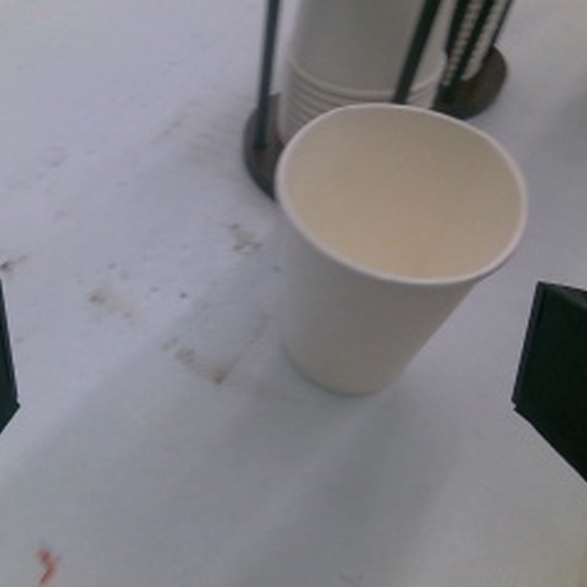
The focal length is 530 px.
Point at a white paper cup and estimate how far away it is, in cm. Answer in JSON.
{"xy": [399, 184], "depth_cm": 19.1}
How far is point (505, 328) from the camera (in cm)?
23.3
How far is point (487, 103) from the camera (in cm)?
31.7
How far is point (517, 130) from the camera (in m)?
0.313
